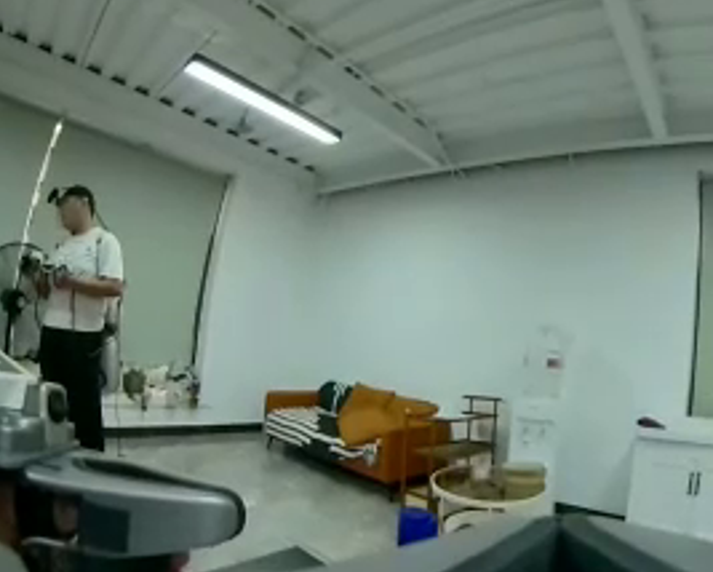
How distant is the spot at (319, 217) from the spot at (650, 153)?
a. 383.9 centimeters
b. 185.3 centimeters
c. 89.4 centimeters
a. 383.9 centimeters
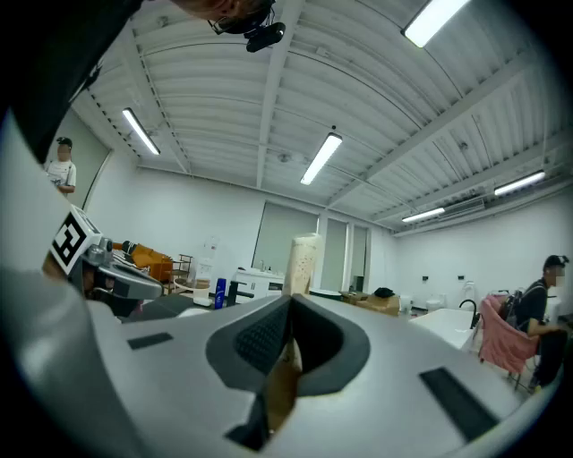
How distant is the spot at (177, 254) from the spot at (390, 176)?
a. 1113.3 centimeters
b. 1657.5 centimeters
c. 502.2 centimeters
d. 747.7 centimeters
c. 502.2 centimeters
